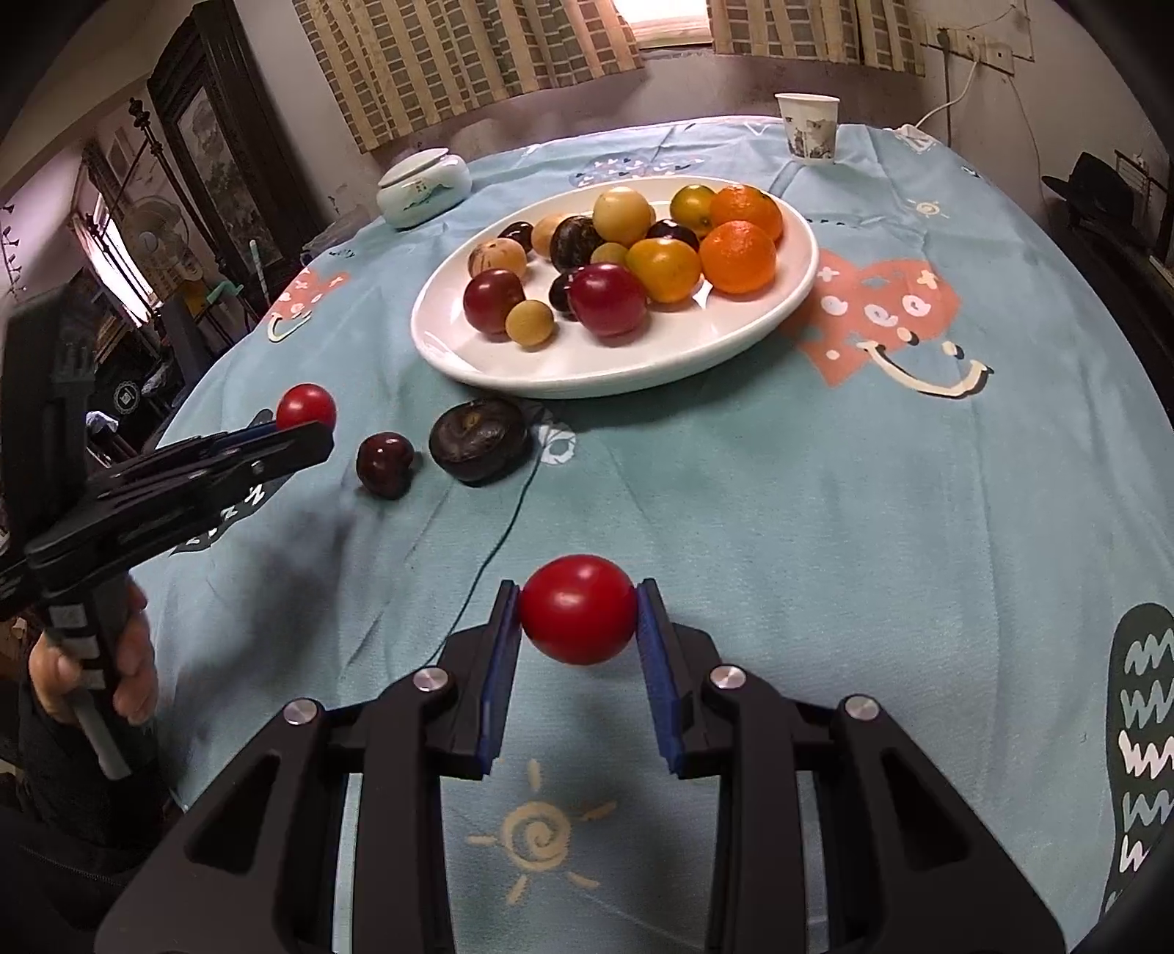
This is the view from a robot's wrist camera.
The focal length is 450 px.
Operator: From which side should air be blown at the paper cup to move it away from the photo's middle, left or right?
Robot: left
Operator: In a mirrored, selfie-style preview of this shot, which way from the dark wrinkled fruit at <478, 439> is the paper cup: right or left?
Robot: left
Operator: If a depth map placed the paper cup at the distance where the red tomato at <577, 607> really is, would the mapped distance for the paper cup be too low or too high?
Robot: too low
Operator: Were both items moved onto the same ray from the camera without changing their distances, which would be the occluder, the paper cup or the red tomato at <577, 607>?
Robot: the red tomato
